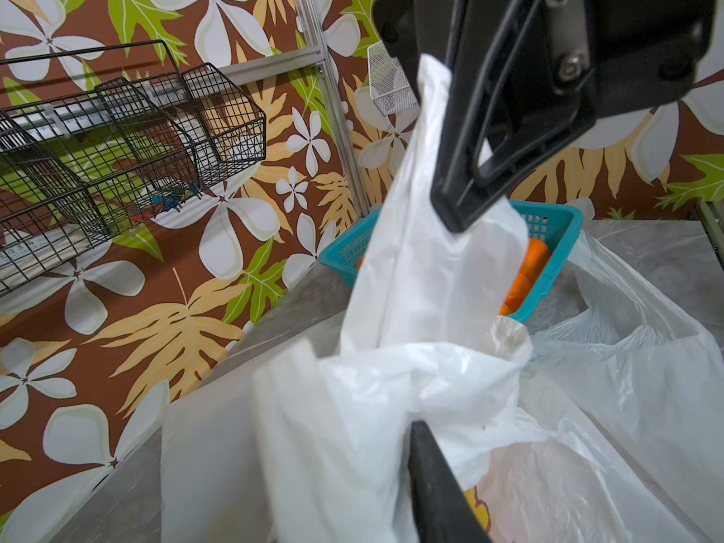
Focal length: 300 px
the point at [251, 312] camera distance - 0.65 meters
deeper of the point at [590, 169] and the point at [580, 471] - The point at [590, 169]
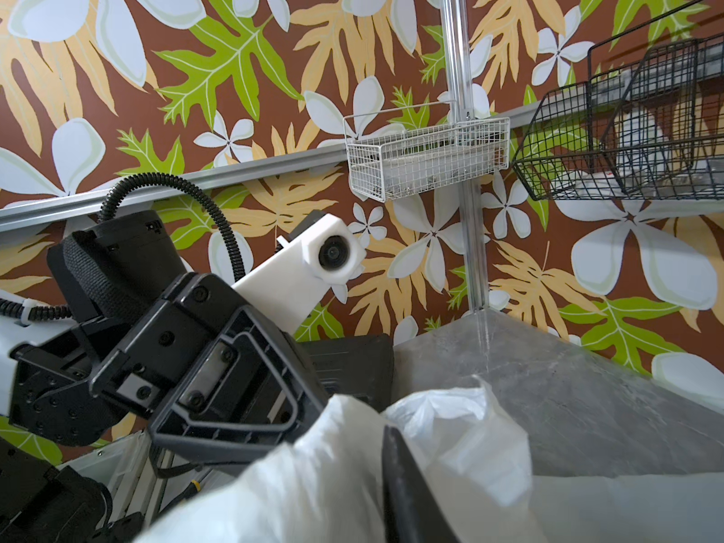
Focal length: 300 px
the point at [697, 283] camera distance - 0.41 meters
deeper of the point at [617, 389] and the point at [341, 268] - The point at [617, 389]
